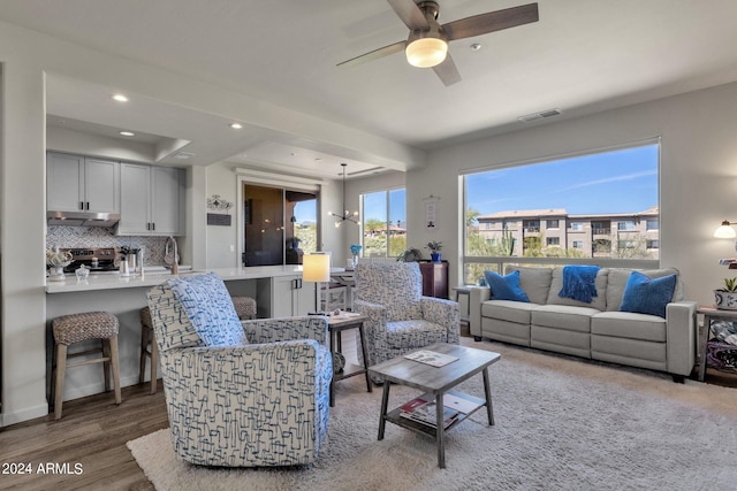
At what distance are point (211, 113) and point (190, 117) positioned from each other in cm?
29

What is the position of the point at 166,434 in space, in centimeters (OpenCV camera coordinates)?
(-126, 118, 229)

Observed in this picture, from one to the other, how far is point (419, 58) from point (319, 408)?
2070 millimetres

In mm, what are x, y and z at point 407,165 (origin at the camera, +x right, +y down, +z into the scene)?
(618, -1292, 5855)

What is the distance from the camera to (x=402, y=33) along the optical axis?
8.87 ft

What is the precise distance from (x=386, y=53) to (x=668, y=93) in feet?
11.0

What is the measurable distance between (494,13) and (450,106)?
2.19 m

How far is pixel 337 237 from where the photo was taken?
834 centimetres

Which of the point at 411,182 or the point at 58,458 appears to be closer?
the point at 58,458

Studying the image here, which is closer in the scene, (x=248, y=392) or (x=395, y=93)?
(x=248, y=392)

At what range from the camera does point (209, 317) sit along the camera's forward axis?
6.63 feet

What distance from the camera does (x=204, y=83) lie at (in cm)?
343

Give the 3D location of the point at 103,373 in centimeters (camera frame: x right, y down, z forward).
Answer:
(-219, 105, 301)

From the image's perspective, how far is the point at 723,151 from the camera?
358cm

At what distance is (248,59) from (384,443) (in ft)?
9.99

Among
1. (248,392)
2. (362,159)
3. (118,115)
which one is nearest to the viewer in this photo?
(248,392)

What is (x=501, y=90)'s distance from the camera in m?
3.67

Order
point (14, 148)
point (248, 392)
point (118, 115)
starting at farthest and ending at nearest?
point (118, 115)
point (14, 148)
point (248, 392)

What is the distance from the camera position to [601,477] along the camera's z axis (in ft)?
6.04

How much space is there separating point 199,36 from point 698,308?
15.4 feet

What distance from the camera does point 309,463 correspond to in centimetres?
194

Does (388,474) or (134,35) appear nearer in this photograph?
(388,474)

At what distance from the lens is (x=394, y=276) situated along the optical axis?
3.71m
